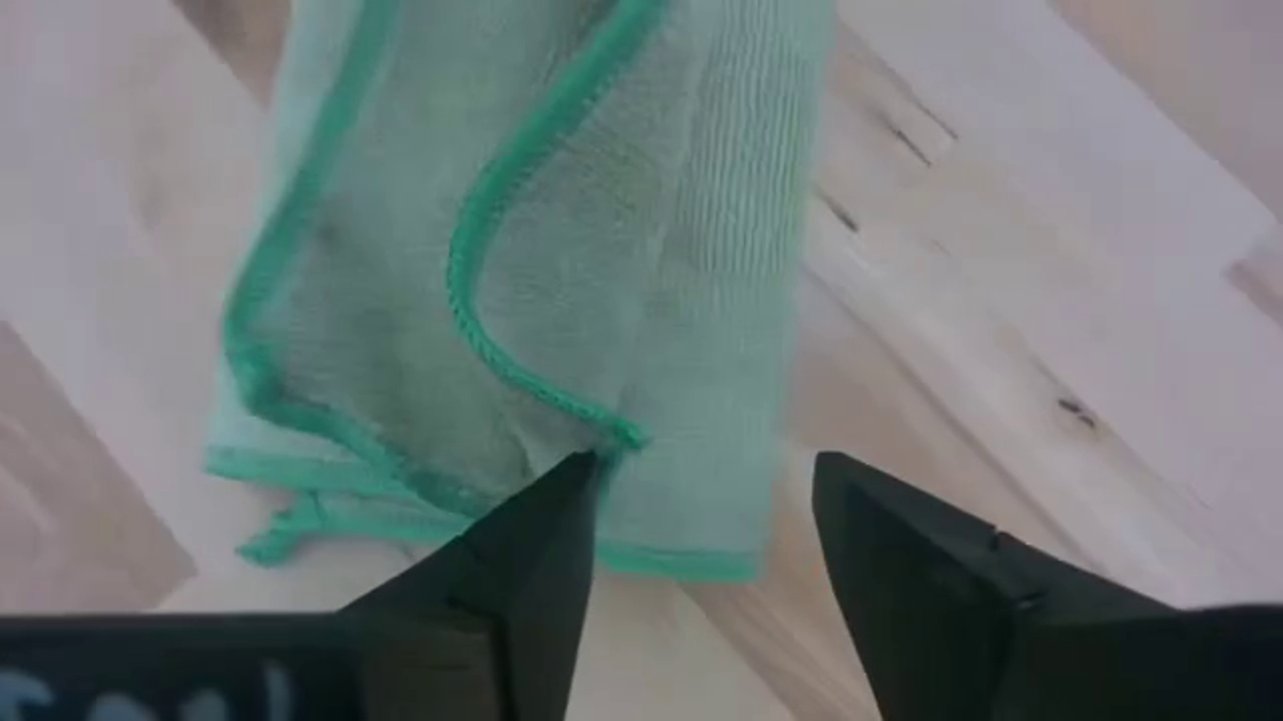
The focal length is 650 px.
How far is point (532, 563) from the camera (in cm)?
6.7
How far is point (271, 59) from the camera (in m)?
0.176
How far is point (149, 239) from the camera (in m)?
0.171
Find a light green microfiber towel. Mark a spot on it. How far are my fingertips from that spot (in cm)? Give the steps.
Where the fingertips would meet: at (705, 474), depth ≈ 10.9 cm
Light green microfiber towel: at (510, 307), depth ≈ 16.3 cm
Forward = object depth - fingertip depth = 16.3 - 10.9 = 5.4 cm
Right of the fingertips ≈ -4.4 cm
Down from the fingertips ≈ -3.3 cm
Total distance = √(forward² + right² + down²) = √(5.4² + (-4.4)² + (-3.3)²) = 7.7 cm
